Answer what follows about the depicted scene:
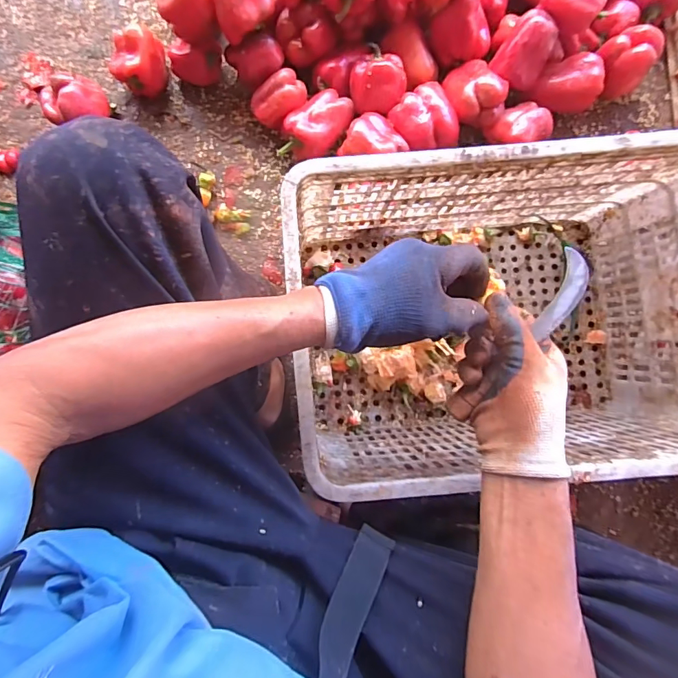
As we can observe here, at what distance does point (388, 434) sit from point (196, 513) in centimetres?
35.1

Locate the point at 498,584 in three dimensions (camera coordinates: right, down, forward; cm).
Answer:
(12.3, 19.2, 37.8)

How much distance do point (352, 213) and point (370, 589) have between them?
44.5cm

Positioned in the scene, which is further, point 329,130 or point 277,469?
point 329,130

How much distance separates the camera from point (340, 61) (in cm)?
67.2

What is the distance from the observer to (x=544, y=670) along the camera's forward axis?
1.127 feet

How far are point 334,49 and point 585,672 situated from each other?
79.3 cm

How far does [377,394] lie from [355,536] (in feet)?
1.046

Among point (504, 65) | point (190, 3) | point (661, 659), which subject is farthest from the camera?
point (504, 65)

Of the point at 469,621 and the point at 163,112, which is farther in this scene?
the point at 163,112

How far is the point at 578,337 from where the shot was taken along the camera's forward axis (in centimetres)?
73.5

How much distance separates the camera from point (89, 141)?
287 mm

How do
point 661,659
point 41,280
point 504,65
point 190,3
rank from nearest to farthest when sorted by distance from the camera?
1. point 41,280
2. point 661,659
3. point 190,3
4. point 504,65

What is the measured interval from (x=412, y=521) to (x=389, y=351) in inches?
9.30

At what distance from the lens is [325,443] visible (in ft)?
2.122

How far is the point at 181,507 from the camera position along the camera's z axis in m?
0.387

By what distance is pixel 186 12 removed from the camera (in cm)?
60.4

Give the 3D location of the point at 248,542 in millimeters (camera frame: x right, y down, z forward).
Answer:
(-81, 175, 392)

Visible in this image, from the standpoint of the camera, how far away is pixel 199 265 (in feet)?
1.189

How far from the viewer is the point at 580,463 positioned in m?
0.484

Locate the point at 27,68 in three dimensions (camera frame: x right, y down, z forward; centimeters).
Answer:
(-57.2, -49.6, 72.5)

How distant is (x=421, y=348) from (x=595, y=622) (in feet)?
1.256
